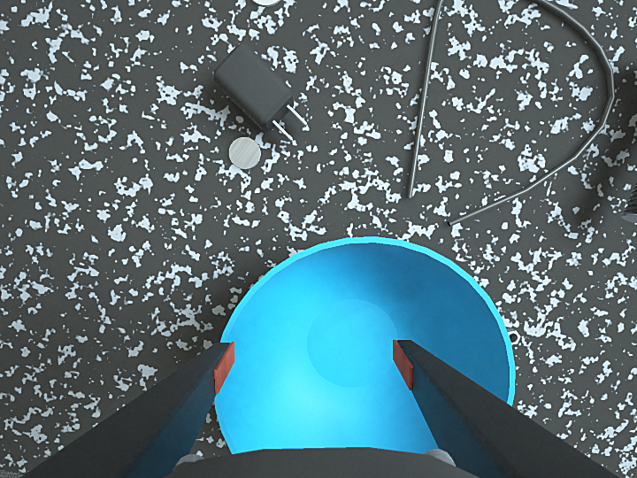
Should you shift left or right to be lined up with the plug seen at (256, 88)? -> Left.
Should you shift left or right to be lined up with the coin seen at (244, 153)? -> Left.
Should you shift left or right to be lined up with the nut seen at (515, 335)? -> Right.
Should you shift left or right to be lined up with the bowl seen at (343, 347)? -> Right.
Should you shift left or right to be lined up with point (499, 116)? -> Right.
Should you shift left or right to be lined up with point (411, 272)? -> Right.
